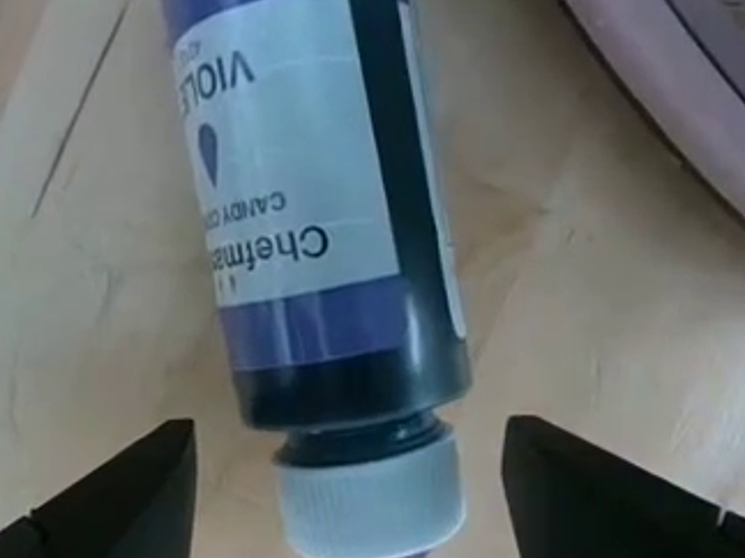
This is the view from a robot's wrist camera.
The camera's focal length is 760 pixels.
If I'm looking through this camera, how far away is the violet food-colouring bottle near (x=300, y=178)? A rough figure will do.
Roughly 9 cm.
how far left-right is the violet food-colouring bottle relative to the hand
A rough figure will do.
I'd say 1 cm to the left.
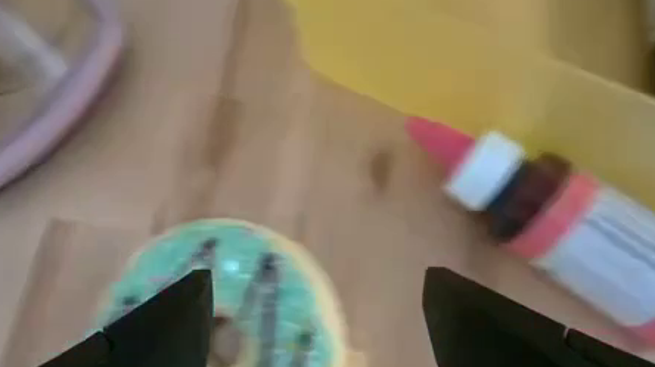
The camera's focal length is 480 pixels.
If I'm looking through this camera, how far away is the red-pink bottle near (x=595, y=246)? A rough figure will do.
Roughly 15 cm.
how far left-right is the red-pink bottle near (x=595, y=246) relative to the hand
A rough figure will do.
I'd say 9 cm to the right.
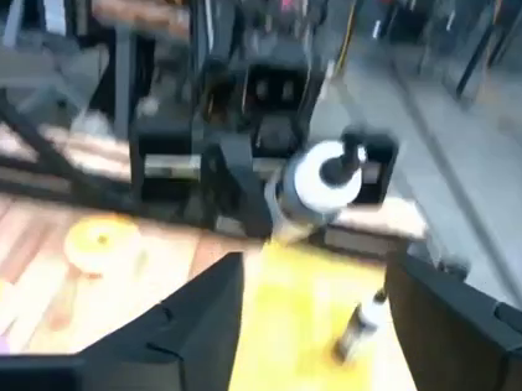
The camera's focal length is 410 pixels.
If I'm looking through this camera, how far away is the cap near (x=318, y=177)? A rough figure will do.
Roughly 17 cm.
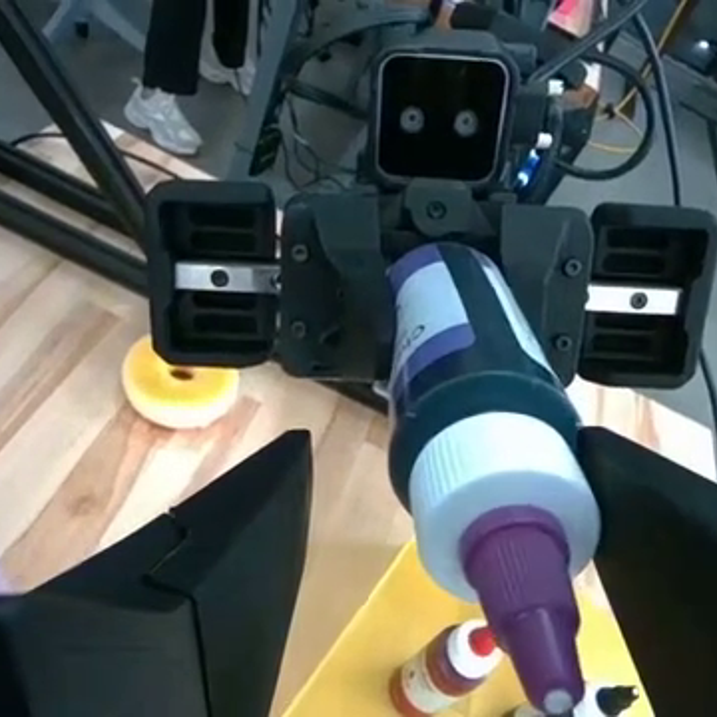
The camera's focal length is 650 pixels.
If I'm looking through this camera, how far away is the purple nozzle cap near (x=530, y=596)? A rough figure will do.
Roughly 8 cm.
